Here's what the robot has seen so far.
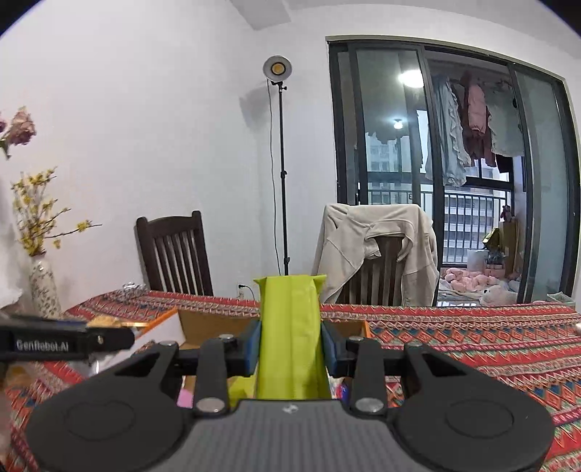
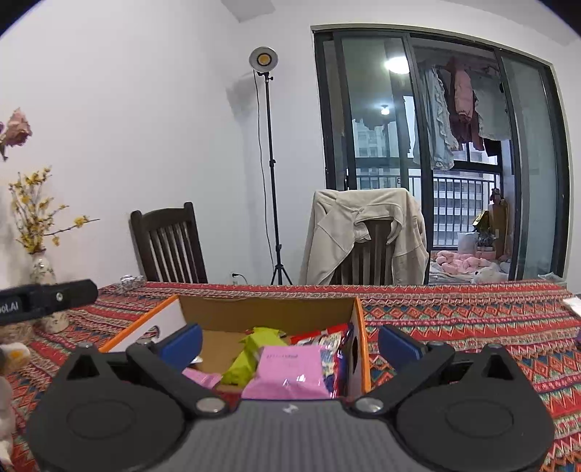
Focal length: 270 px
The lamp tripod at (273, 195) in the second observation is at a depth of 1.7 m.
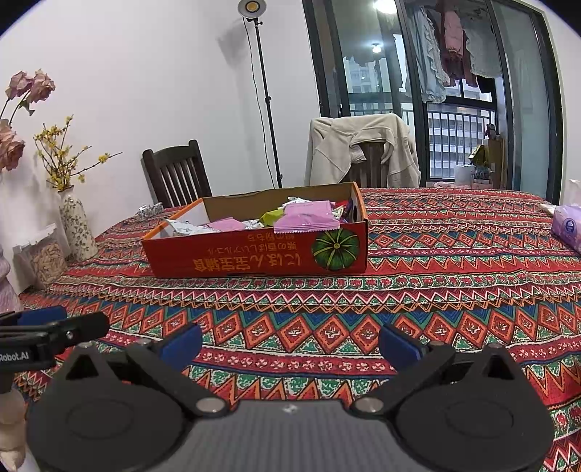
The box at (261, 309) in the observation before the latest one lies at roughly 0.4 m from the camera.
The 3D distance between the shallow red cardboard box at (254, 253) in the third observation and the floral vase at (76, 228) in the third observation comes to 0.5 m.
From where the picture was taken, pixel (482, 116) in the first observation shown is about 1.8 m away.
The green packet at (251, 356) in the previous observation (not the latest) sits 0.3 m from the camera.
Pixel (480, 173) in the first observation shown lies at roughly 2.9 m from the camera.
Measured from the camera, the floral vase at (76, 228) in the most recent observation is 0.5 m away.
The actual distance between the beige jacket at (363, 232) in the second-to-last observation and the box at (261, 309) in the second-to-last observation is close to 0.8 m.
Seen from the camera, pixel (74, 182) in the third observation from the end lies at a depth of 0.6 m.
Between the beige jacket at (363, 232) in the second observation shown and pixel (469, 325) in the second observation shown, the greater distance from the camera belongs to the beige jacket at (363, 232) in the second observation shown.
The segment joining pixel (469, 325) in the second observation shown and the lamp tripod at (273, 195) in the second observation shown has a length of 1.5 m.
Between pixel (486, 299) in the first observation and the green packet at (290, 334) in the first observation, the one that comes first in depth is the green packet at (290, 334) in the first observation.
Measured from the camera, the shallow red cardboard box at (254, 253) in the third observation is 0.3 m away.
